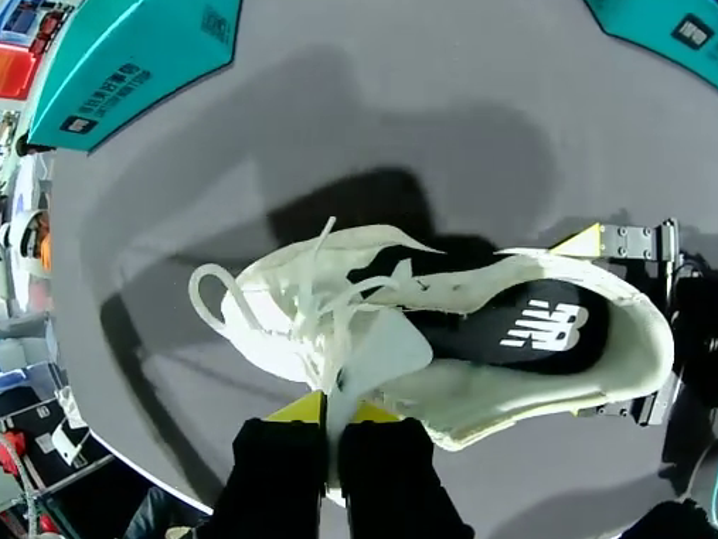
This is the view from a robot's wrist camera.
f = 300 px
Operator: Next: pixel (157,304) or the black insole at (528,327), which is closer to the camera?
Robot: The black insole at (528,327) is closer to the camera.
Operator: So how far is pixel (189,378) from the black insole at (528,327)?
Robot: I'd say 34.6 cm.
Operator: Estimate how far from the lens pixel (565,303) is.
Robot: The depth is 15.1 cm.
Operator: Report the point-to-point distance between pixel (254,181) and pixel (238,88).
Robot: About 11.3 cm.
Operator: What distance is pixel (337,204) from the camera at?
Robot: The depth is 23.3 cm.
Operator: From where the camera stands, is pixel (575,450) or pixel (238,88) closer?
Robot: Pixel (575,450) sits closer.
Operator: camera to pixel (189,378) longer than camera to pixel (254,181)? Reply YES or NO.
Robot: YES
